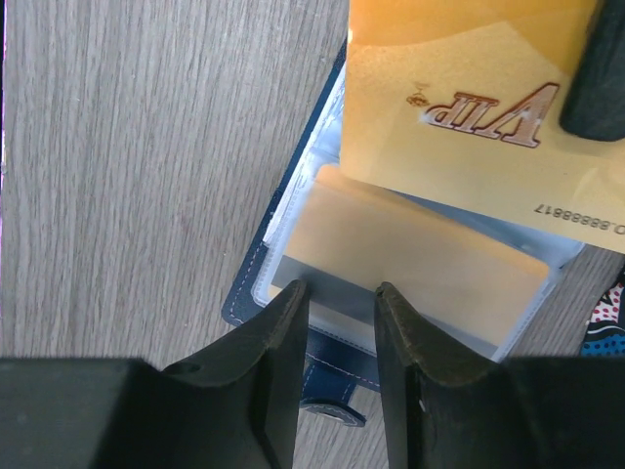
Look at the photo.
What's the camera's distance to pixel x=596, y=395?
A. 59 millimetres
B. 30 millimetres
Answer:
B
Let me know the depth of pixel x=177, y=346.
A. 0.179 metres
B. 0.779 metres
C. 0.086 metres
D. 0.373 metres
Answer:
A
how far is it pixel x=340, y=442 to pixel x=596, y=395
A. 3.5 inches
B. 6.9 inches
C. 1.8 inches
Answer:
B
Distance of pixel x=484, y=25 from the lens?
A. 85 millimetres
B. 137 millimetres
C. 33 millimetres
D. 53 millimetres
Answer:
A
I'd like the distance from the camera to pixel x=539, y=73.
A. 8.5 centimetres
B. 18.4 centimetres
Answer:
A
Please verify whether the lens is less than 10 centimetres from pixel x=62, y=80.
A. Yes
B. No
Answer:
B
